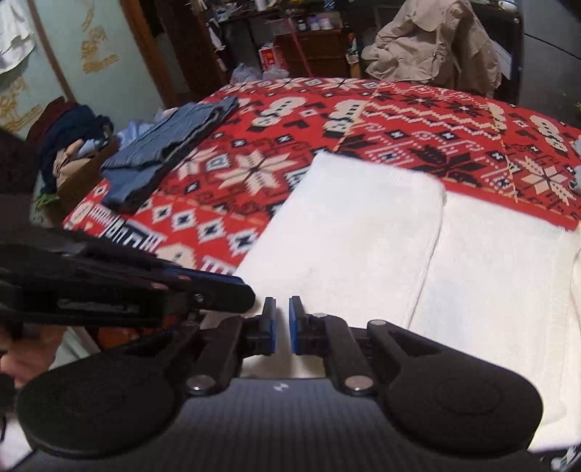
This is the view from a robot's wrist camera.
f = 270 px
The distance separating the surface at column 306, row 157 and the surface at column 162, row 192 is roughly 19.7 centimeters.
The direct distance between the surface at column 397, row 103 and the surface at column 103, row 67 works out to 173.6 centimeters.
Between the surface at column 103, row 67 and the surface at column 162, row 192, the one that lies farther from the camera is the surface at column 103, row 67.
